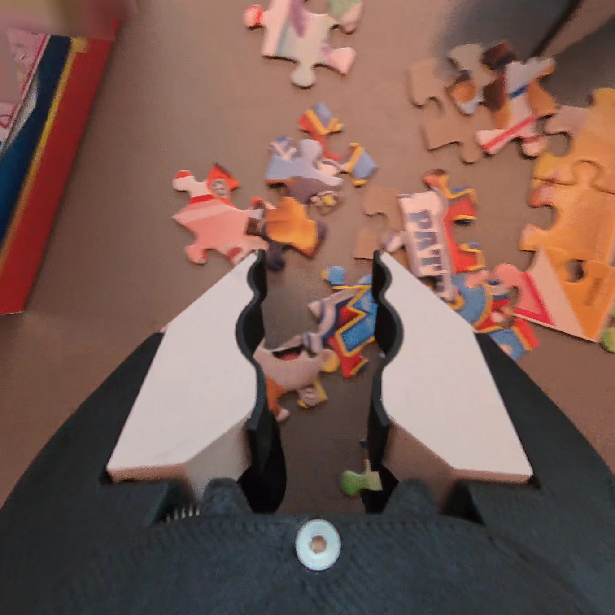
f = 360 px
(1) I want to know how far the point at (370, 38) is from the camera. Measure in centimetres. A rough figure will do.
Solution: Maybe 16 centimetres.
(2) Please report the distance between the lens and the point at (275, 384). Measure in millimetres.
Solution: 173 millimetres.
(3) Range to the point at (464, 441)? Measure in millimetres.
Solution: About 66 millimetres.
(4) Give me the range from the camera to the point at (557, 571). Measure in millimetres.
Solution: Roughly 50 millimetres.
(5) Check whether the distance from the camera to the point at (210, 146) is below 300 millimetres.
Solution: yes
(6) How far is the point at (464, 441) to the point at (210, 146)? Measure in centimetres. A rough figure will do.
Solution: I get 16 centimetres.
